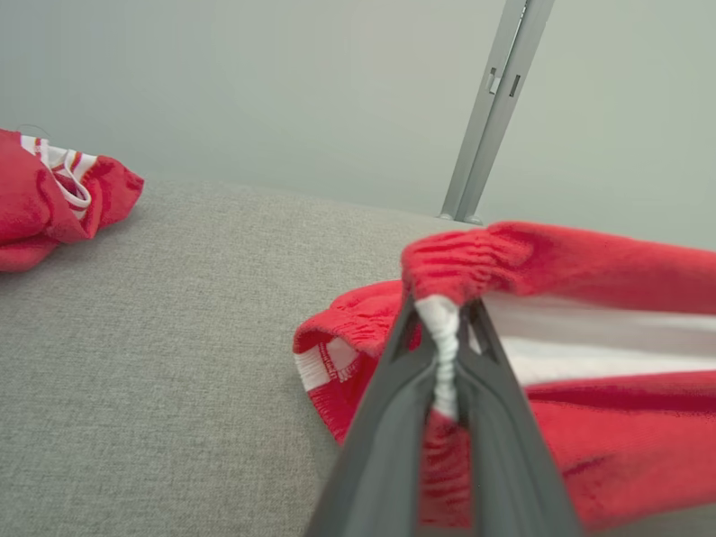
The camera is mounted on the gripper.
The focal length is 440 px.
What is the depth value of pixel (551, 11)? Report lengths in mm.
601mm.
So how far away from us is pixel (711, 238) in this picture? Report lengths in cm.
82.6cm.
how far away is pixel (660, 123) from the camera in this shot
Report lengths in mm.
697mm.
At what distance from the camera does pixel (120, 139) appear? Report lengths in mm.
587mm.
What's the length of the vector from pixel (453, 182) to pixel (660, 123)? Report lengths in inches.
15.2in.
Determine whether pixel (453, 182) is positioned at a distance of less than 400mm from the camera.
No.
